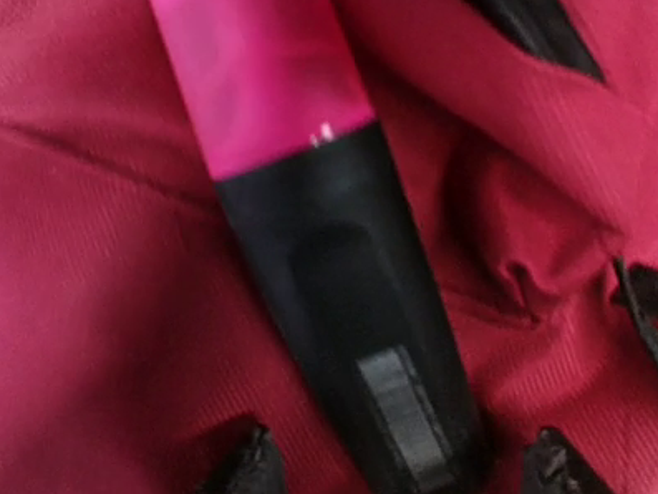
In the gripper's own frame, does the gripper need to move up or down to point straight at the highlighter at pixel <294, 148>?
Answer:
up
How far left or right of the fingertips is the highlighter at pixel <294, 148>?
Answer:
1.5 centimetres to the left
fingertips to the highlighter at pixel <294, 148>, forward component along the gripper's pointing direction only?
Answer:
~0.7 centimetres
